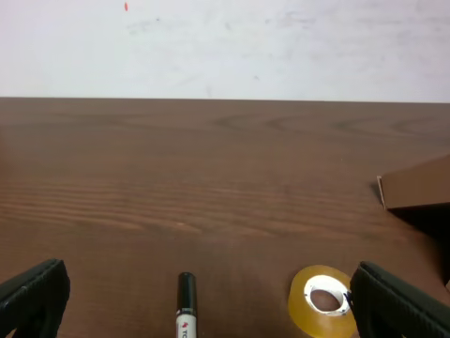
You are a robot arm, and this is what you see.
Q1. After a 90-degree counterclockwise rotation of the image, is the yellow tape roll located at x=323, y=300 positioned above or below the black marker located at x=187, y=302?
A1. above

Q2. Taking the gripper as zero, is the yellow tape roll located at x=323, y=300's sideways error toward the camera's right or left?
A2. right

